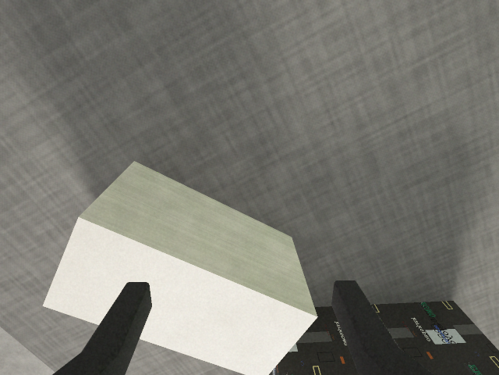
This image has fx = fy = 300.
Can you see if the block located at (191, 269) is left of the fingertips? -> Yep.
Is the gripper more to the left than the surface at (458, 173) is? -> Yep.
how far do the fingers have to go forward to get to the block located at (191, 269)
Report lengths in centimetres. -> 2.2
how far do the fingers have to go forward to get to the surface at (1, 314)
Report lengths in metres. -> 0.096
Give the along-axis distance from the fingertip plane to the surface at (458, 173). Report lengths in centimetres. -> 9.9
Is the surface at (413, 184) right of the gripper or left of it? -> right
